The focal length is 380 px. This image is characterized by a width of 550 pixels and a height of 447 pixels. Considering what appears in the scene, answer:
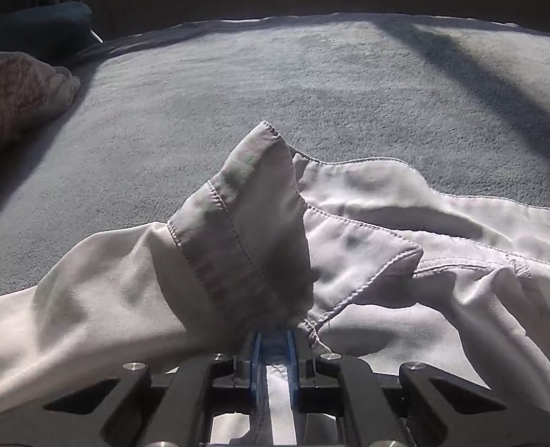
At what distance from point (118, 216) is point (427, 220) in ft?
0.591

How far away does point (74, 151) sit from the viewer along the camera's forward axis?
0.327 meters

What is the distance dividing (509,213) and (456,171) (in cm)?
4.9

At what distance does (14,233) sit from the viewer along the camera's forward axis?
242mm

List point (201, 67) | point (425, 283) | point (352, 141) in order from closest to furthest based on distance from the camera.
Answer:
point (425, 283) < point (352, 141) < point (201, 67)

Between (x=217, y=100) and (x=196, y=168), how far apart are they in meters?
0.119

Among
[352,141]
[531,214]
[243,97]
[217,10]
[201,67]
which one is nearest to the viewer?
[531,214]

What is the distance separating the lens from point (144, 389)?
7.7 centimetres

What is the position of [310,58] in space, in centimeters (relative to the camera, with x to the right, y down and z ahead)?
(3.9, -18.7, 41.3)

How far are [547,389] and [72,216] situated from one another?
281mm

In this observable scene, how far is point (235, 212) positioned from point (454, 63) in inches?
13.43

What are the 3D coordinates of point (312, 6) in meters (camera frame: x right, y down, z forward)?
(0.119, -0.705, 1.120)

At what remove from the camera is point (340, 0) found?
1.093 metres

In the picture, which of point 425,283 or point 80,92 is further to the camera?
point 80,92

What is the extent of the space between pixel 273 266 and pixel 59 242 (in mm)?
149

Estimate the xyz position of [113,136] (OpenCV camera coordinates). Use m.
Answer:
(-0.148, -0.081, 0.331)

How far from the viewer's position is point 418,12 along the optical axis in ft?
3.463

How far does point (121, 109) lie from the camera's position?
0.386 metres

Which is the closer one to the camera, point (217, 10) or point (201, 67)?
point (201, 67)

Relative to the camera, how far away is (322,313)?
15.5cm

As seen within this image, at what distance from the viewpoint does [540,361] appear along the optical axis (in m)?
0.108

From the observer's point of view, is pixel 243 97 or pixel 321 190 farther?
pixel 243 97

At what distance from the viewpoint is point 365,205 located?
196mm
